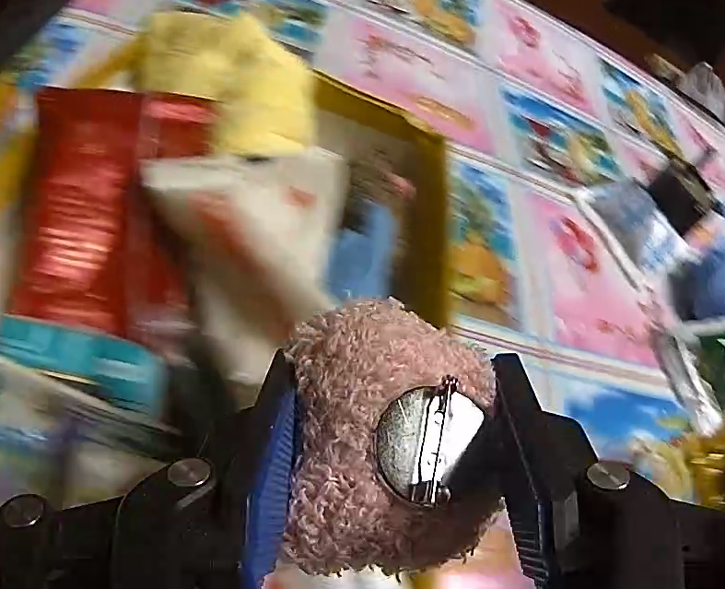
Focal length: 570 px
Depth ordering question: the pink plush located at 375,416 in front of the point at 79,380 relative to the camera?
Yep.
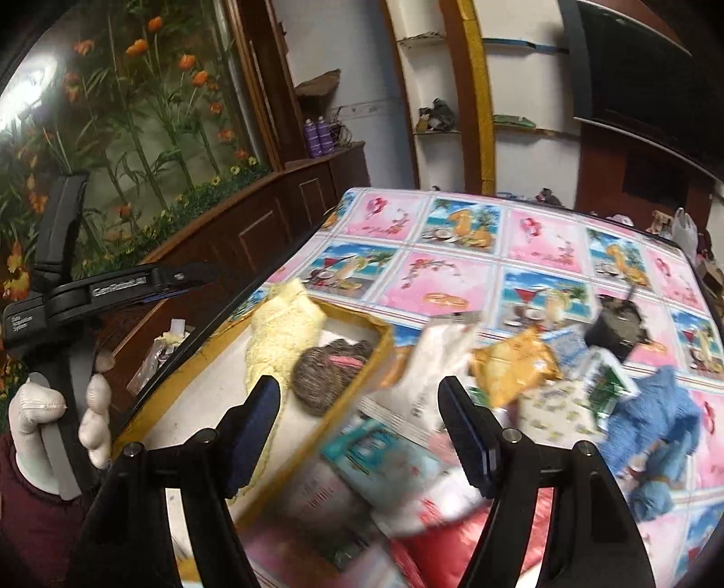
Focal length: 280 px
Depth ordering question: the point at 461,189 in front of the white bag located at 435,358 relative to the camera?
Nope.
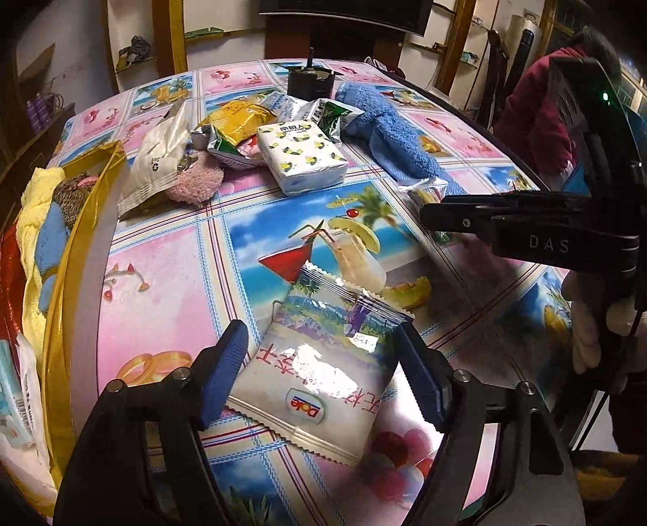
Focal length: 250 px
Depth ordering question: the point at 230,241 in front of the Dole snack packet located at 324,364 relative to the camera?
Nope.
